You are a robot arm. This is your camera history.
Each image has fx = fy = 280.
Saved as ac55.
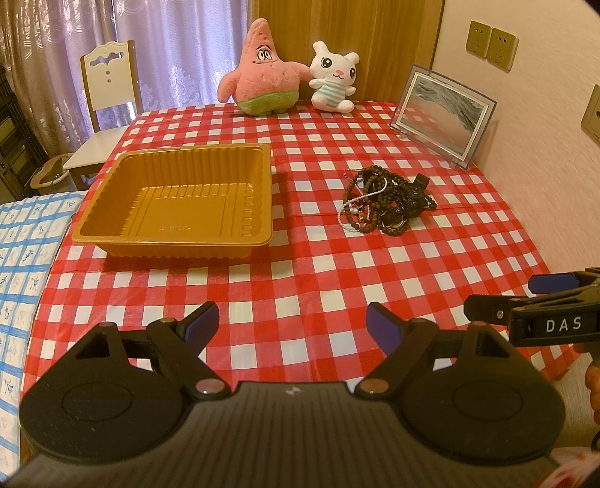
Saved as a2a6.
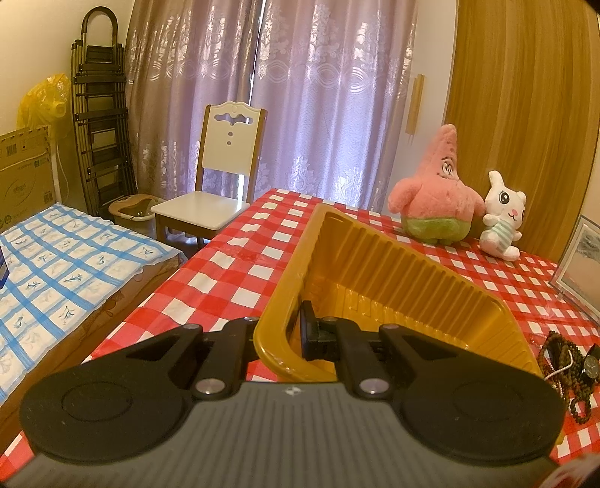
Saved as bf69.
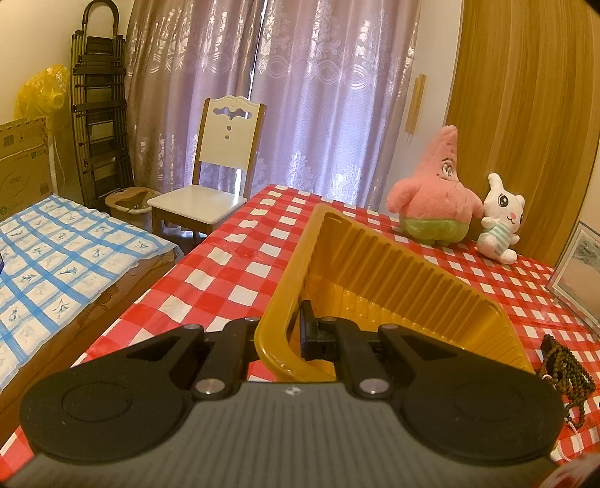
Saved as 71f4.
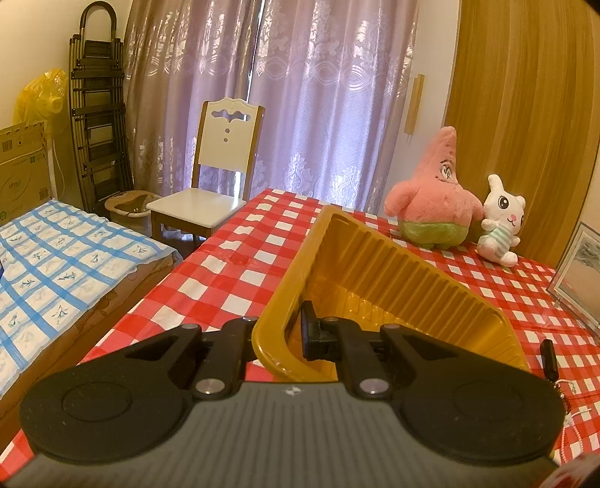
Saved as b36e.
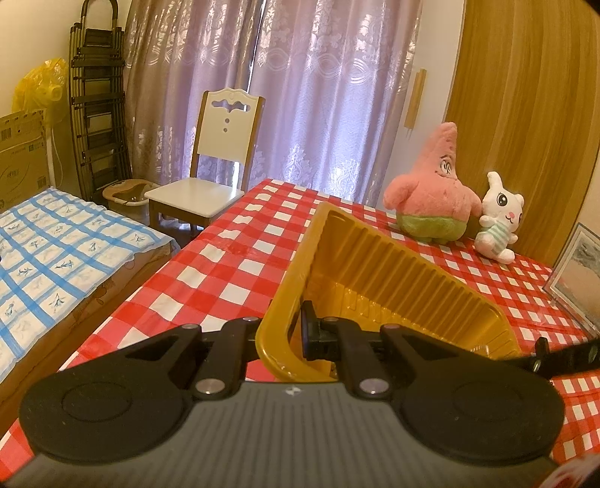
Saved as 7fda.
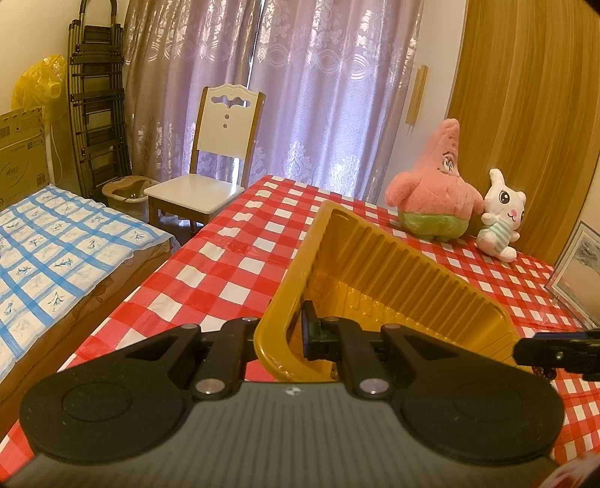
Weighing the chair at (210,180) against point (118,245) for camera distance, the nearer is point (118,245).
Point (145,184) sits 1663 mm from the camera.
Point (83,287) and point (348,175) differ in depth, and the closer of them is point (83,287).
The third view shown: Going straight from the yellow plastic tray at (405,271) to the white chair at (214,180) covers 1488 mm.
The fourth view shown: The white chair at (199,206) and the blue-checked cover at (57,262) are 792 mm apart.
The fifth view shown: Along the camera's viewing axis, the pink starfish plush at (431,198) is 470 mm out.
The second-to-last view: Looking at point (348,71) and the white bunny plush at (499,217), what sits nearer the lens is the white bunny plush at (499,217).
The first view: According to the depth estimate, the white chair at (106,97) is 1204 mm from the camera.
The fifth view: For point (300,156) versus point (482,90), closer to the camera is point (482,90).
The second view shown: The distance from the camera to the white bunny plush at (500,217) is 480 mm.
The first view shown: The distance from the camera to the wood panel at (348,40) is 605 mm.
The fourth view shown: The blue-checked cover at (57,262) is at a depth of 642 mm.
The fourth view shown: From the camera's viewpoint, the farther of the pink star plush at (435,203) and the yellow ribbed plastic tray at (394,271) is the pink star plush.
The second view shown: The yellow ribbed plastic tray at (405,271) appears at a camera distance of 282 mm.
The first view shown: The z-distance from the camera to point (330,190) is 467 mm.
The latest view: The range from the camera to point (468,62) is 425 mm.
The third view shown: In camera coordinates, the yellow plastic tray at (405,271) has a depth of 282 mm.
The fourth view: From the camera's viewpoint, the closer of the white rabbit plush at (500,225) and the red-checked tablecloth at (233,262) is the red-checked tablecloth.
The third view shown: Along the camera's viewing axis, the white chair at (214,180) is 1597 mm out.
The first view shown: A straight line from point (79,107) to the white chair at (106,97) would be 280 mm long.
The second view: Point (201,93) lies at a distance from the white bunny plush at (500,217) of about 1594 mm.
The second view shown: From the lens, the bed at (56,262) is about 662 mm away.
